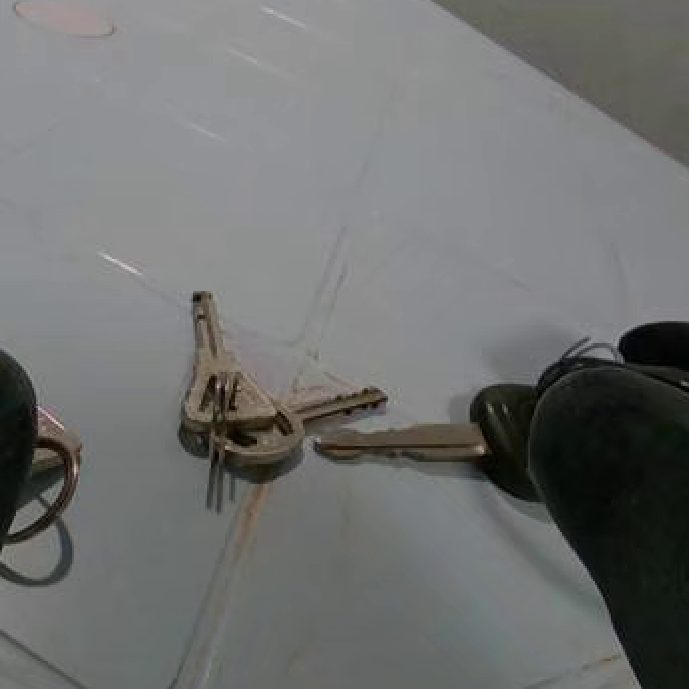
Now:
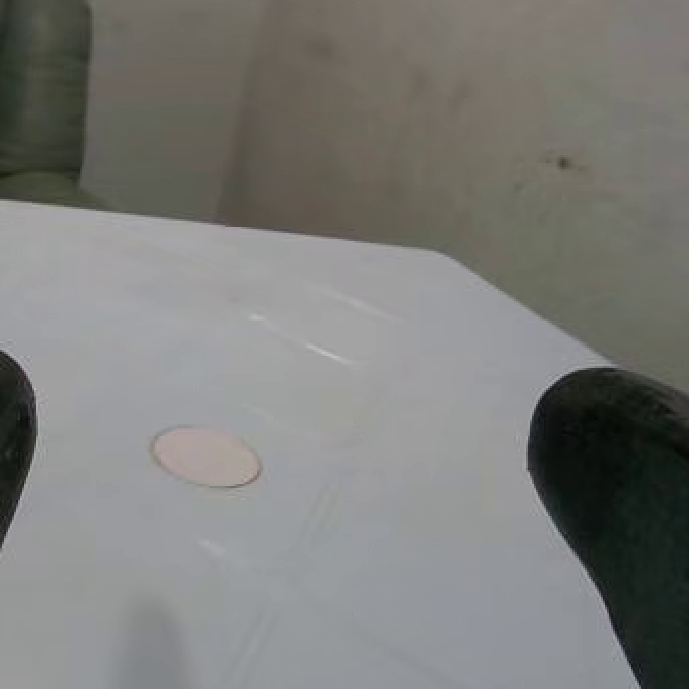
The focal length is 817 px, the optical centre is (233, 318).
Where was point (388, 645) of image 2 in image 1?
[204, 130]
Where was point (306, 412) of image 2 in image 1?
[167, 9]
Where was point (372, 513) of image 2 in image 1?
[212, 68]
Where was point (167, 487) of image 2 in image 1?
[25, 29]
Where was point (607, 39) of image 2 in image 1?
out of view
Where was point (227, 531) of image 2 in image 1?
[77, 59]
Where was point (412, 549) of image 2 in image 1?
[242, 90]
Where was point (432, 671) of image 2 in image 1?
[237, 145]
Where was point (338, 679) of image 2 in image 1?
[155, 138]
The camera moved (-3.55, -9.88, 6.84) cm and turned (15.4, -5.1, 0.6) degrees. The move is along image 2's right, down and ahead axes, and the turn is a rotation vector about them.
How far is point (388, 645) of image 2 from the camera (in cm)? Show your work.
Same point in image 1: (204, 130)
Lens distortion: small
Corrected for the turn = (204, 130) rotated by (-15.4, 5.1, -0.6) degrees = (276, 353)
Shift in y = 353 − 645 = -292 px
Pixels from centre = 353 − 318 = 35 px
Depth = (focal length × move down − pixels from centre × move ahead) ÷ shift = (817 × (-9.88) − 35 × 6.84) ÷ (-292) = (-8071.96 − 239.4) ÷ (-292) = -8311.36 ÷ (-292) = 28.5 cm
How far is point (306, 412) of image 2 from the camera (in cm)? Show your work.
Same point in image 1: (167, 9)
Lens distortion: small
Corrected for the turn = (167, 9) rotated by (-15.4, 5.1, -0.6) degrees = (240, 243)
Shift in y = 243 − 412 = -169 px
Pixels from centre = 243 − 318 = -75 px
Depth = (focal length × move down − pixels from centre × move ahead) ÷ shift = (817 × (-9.88) − (-75) × 6.84) ÷ (-169) = (-8071.96 − (-513)) ÷ (-169) = -7558.96 ÷ (-169) = 44.7 cm
